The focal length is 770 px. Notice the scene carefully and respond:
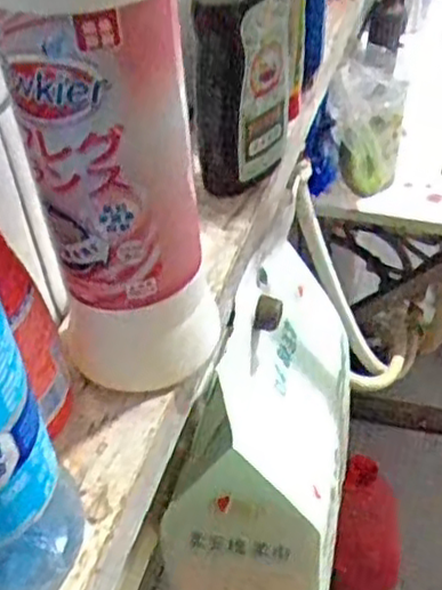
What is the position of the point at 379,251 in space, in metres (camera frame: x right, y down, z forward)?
(0.240, -0.066, 1.146)

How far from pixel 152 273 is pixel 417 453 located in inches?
38.12

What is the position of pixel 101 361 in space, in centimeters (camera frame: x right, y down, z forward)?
(-5.4, 3.0, 34.7)

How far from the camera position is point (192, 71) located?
0.39m

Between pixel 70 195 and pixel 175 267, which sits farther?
pixel 175 267

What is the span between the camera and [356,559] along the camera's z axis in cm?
116.4

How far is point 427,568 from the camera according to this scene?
118.7 cm

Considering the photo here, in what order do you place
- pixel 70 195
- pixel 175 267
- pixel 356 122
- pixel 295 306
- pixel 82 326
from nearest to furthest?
1. pixel 70 195
2. pixel 175 267
3. pixel 82 326
4. pixel 295 306
5. pixel 356 122

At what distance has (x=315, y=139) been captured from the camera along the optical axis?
0.67 metres

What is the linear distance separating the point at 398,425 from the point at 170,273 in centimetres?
92.6

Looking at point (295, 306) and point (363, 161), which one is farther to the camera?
point (363, 161)

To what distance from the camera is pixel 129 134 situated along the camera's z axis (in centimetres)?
26.3

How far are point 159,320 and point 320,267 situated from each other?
0.42m

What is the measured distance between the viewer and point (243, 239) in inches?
16.48

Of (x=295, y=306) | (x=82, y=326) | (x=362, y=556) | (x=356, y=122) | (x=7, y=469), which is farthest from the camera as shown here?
(x=362, y=556)

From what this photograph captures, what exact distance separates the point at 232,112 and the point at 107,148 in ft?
0.51

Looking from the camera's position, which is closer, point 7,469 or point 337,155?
point 7,469

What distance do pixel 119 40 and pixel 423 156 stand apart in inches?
41.27

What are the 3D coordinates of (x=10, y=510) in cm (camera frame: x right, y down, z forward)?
(-6.7, 6.9, 24.6)

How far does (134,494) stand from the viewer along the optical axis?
0.31 metres

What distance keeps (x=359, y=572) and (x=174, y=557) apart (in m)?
0.77

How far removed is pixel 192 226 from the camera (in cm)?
30.6

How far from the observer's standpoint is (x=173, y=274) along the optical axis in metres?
0.31
